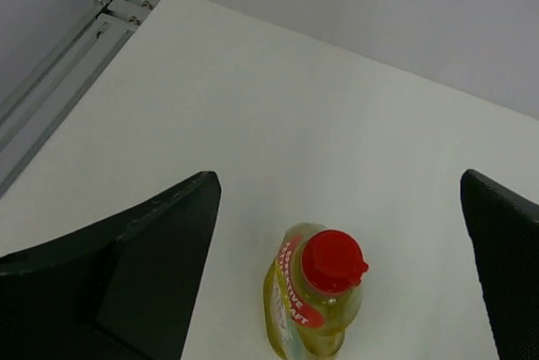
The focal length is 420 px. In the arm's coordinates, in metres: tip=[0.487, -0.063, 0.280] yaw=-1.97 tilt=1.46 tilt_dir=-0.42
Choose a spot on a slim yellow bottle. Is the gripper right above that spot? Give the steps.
Slim yellow bottle: at (312, 282)
Spot straight below the gripper: (312, 234)
Error right in the image ≈ 0.002 m
Error up in the image ≈ -0.019 m
Image right, in the arm's axes = (cos(yaw), sin(yaw)) = (cos(-1.97), sin(-1.97)) = (-0.389, -0.921)
Image up, in the arm's axes = (-sin(yaw), cos(yaw)) = (0.921, -0.389)
Move = error right × image right + error up × image up = 0.002 × (-0.389, -0.921) + (-0.019) × (0.921, -0.389) = (-0.018, 0.006) m
New position = tip + move = (0.487, -0.063) + (-0.018, 0.006) = (0.469, -0.057) m
Length of the move = √((-0.018)² + 0.006²) = 0.019 m
Lined up (within 0.02 m)? 0.019 < 0.02, so yes
